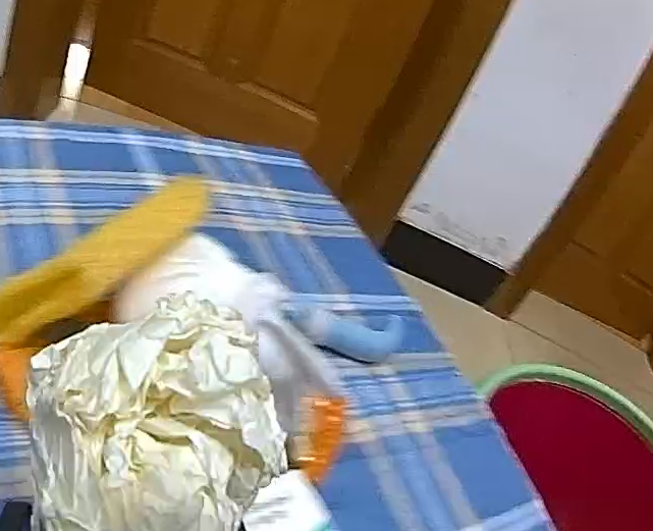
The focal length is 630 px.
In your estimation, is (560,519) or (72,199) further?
(560,519)

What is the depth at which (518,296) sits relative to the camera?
5.460 ft

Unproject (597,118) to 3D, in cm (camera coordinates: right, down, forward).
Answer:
(66.8, -35.8, 138.1)

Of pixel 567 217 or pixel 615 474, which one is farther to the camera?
pixel 567 217

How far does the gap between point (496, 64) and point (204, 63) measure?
76.1 centimetres

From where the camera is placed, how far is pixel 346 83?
5.140 feet

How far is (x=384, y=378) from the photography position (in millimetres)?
329

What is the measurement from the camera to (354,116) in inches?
63.24

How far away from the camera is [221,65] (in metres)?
1.594

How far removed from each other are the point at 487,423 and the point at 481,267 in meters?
1.306

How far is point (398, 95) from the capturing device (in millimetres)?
1487

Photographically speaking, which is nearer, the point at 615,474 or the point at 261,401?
the point at 261,401

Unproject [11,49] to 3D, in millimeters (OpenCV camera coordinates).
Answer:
(-668, -516, 1232)

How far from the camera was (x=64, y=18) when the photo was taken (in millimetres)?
1312

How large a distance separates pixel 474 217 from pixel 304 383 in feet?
4.511

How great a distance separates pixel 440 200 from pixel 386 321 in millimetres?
1183

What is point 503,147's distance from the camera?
1429 mm
